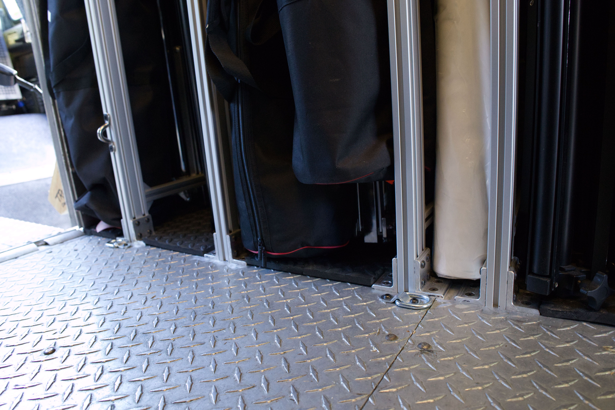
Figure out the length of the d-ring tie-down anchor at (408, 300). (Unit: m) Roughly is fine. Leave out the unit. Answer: 0.08
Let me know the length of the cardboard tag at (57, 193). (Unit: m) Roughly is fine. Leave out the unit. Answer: 0.13
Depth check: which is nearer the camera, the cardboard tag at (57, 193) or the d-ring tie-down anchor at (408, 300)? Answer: d-ring tie-down anchor
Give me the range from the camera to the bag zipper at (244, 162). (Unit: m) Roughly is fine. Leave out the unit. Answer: 0.78
